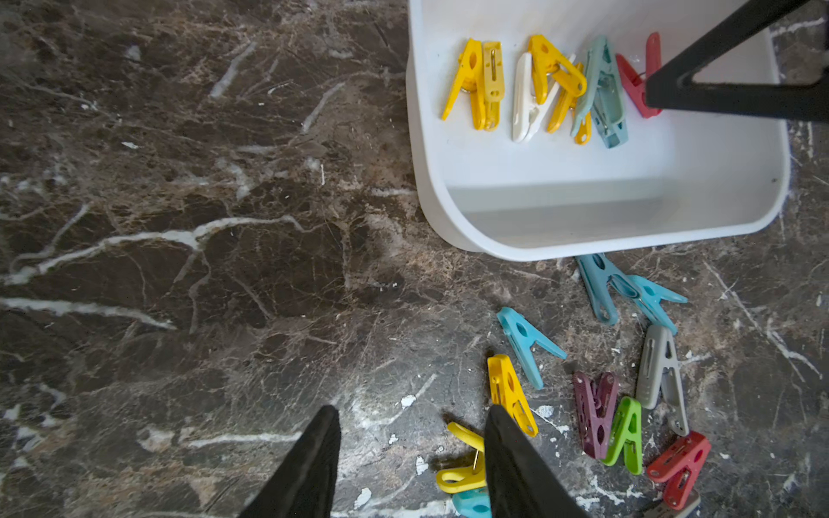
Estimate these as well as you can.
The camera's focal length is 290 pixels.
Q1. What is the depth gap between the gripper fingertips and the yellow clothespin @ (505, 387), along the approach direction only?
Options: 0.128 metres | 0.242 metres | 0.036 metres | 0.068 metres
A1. 0.068 metres

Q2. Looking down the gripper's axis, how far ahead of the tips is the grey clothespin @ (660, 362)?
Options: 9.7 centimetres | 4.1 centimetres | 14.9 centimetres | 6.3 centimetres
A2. 9.7 centimetres

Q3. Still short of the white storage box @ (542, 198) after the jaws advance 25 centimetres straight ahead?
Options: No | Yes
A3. No

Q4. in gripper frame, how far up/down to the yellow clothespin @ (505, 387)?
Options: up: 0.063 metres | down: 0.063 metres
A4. down: 0.063 metres

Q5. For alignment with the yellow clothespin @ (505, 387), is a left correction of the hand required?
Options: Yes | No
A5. No

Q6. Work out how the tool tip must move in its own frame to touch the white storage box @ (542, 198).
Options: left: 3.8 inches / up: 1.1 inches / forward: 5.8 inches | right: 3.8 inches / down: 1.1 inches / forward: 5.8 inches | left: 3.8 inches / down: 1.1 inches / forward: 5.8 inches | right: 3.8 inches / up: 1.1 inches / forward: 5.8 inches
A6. right: 3.8 inches / up: 1.1 inches / forward: 5.8 inches

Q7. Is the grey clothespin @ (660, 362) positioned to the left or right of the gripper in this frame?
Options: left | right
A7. right

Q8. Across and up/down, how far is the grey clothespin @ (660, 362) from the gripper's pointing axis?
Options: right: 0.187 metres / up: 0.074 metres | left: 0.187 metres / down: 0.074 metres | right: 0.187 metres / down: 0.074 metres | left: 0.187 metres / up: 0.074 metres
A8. right: 0.187 metres / down: 0.074 metres

